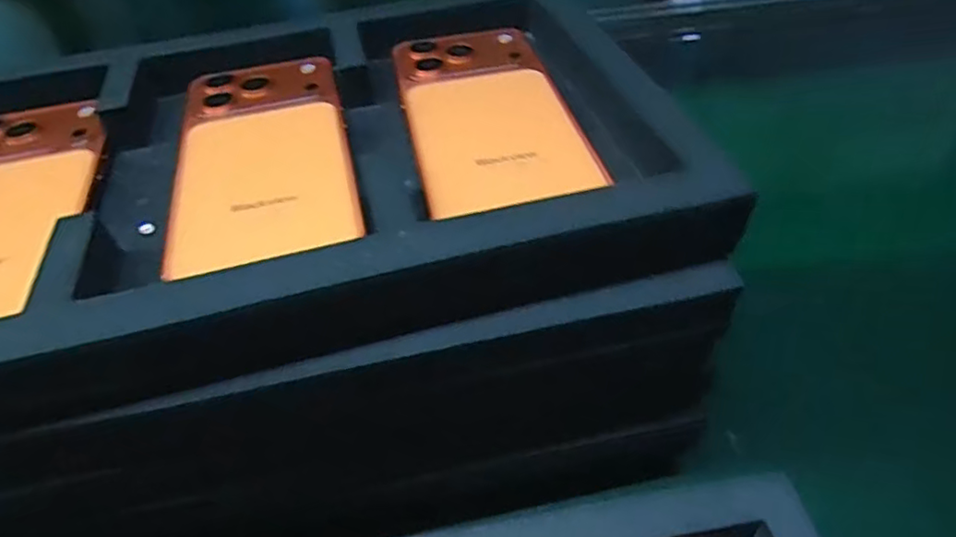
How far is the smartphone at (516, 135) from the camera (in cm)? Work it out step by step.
Opposite edges: (430, 215), (613, 179)
Real span across the line of sight ~ 8.9 cm
Span in the image = sqrt((613 - 430)**2 + (215 - 179)**2) = 187 px
Focal length ~ 610 px
Distance from the camera = focal length * real span / span in the image = 610 * 8.9 / 187 = 29.0 cm
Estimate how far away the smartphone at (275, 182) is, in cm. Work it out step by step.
Opposite edges: (161, 267), (366, 226)
Real span across the line of sight ~ 9.5 cm
Span in the image = sqrt((366 - 161)**2 + (267 - 226)**2) = 209 px
Distance from the camera = focal length * real span / span in the image = 610 * 9.5 / 209 = 27.7 cm
